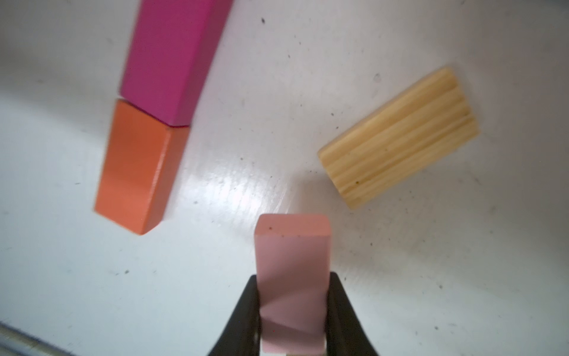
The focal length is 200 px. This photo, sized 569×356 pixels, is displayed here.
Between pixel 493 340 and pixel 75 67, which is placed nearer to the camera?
pixel 75 67

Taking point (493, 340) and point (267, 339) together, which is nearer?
point (267, 339)

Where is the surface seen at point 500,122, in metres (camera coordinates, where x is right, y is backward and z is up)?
(0.102, -0.095, 0.024)

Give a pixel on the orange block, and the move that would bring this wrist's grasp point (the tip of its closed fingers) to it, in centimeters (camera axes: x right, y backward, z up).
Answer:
[135, 172], offset (-7.8, -0.6, 5.2)

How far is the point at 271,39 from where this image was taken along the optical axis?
0.305ft

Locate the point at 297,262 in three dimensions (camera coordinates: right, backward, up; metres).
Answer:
(0.004, -0.076, -0.031)

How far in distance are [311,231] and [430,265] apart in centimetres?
8.8

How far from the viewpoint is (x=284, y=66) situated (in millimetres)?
95

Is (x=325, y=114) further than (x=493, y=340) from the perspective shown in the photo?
No

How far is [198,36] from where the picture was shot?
8.5 cm

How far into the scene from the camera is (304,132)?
0.329 ft

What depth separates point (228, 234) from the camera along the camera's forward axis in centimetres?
11.8

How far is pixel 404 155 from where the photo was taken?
0.089 metres

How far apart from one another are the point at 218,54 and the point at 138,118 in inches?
1.90

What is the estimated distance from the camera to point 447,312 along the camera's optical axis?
12.1cm

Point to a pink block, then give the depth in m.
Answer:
(292, 256), 0.075 m

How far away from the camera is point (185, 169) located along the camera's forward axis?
111 mm

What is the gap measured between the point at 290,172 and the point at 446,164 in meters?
0.079

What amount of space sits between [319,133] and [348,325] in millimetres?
74
